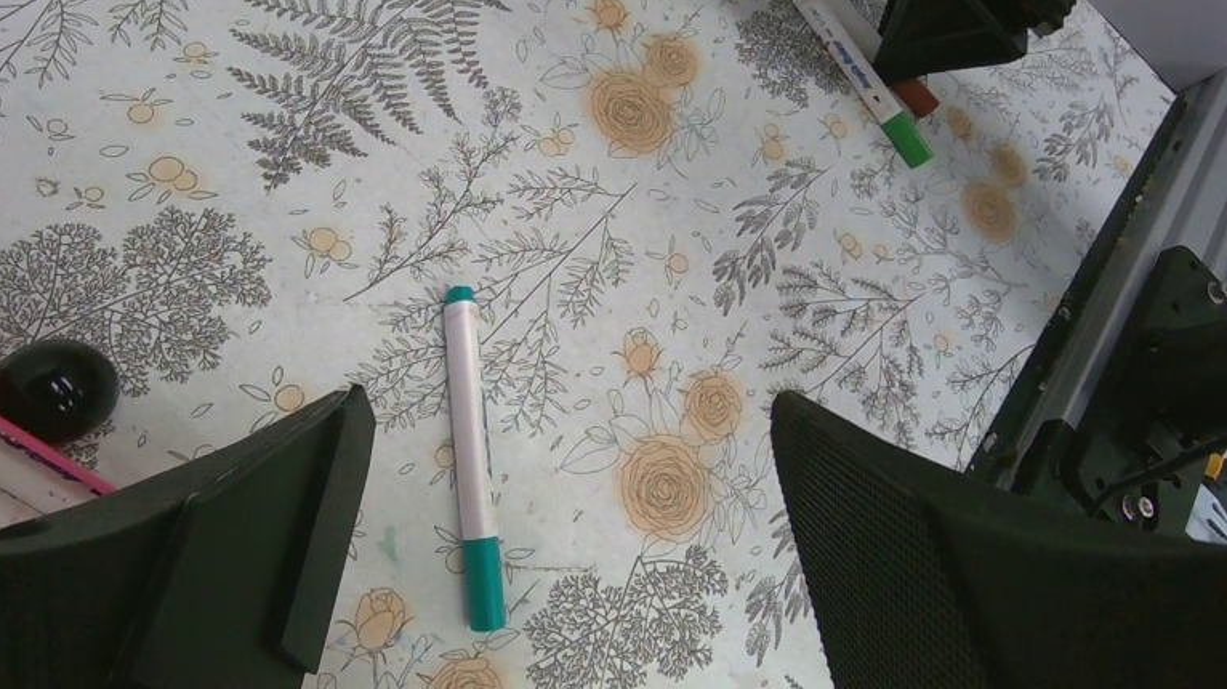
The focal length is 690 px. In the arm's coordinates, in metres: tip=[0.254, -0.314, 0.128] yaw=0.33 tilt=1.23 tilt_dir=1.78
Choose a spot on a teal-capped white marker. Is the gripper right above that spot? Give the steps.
Teal-capped white marker: at (465, 451)
Where the gripper would land: (470, 460)
Error right in the image ≈ -0.002 m
Error up in the image ≈ 0.003 m
Image right, in the arm's axes = (cos(yaw), sin(yaw)) = (cos(0.33), sin(0.33)) = (0.946, 0.324)
Image up, in the arm's axes = (-sin(yaw), cos(yaw)) = (-0.324, 0.946)
Move = error right × image right + error up × image up = -0.002 × (0.946, 0.324) + 0.003 × (-0.324, 0.946) = (-0.003, 0.002) m
Target = tip + move = (0.254, -0.314) + (-0.003, 0.002) = (0.251, -0.312) m
Distance to move = √((-0.003)² + 0.002²) = 0.004 m
Lined up (within 0.02 m)? 0.004 < 0.02, so yes
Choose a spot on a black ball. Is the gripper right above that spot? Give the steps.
Black ball: at (53, 385)
Where the gripper would land: (470, 460)
Error right in the image ≈ -0.124 m
Error up in the image ≈ 0.012 m
Image right, in the arm's axes = (cos(yaw), sin(yaw)) = (cos(0.33), sin(0.33)) = (0.946, 0.324)
Image up, in the arm's axes = (-sin(yaw), cos(yaw)) = (-0.324, 0.946)
Move = error right × image right + error up × image up = -0.124 × (0.946, 0.324) + 0.012 × (-0.324, 0.946) = (-0.121, -0.029) m
Target = tip + move = (0.254, -0.314) + (-0.121, -0.029) = (0.133, -0.343) m
Distance to move = √((-0.121)² + (-0.029)²) = 0.124 m
Lined up (within 0.02 m)? 0.124 ≥ 0.02, so no
